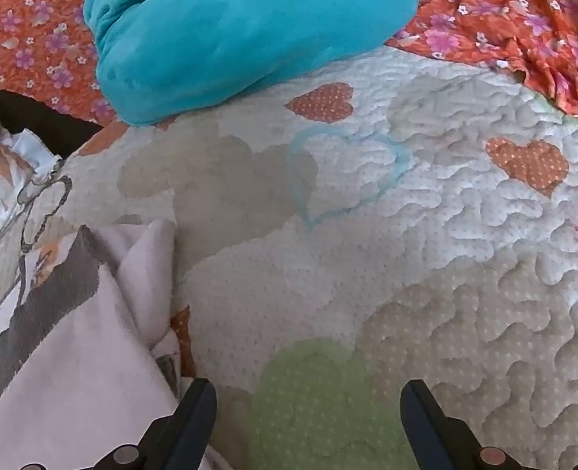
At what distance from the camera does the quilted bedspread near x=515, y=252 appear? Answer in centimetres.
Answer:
15.9 cm.
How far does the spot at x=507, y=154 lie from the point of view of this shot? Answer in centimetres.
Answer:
20.0 cm.
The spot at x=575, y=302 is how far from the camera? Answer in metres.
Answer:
0.129 m.
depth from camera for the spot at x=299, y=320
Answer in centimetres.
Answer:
17.8 cm.
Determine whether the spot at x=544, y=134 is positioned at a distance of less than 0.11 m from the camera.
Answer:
No.
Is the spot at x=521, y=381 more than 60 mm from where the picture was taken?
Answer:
Yes.
